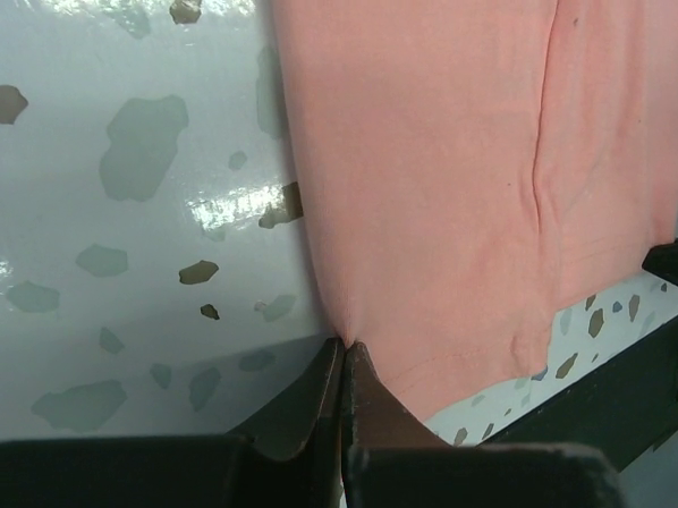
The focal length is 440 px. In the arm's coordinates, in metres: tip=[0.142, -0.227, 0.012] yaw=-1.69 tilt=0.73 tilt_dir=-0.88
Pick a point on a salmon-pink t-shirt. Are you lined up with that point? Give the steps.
Salmon-pink t-shirt: pixel (476, 170)
Going straight down, the gripper lands at: (338, 343)
Error right in the picture ≈ 0.053 m
Error up in the picture ≈ 0.057 m
Picture right, in the arm's axes = (cos(yaw), sin(yaw)) = (cos(-1.69), sin(-1.69)) = (-0.119, -0.993)
Picture up, in the arm's axes = (-sin(yaw), cos(yaw)) = (0.993, -0.119)
Move = error right × picture right + error up × picture up = 0.053 × (-0.119, -0.993) + 0.057 × (0.993, -0.119) = (0.050, -0.059) m
New position = tip + move = (0.142, -0.227) + (0.050, -0.059) = (0.192, -0.286) m
Length of the move = √(0.050² + (-0.059)²) = 0.077 m
Lined up (within 0.02 m)? 0.077 ≥ 0.02, so no
